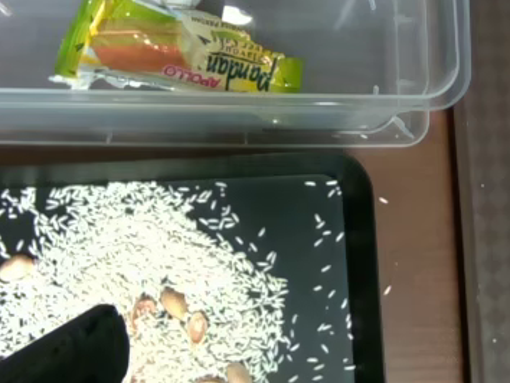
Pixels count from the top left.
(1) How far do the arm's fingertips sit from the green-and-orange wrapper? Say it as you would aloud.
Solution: Twenty-two centimetres
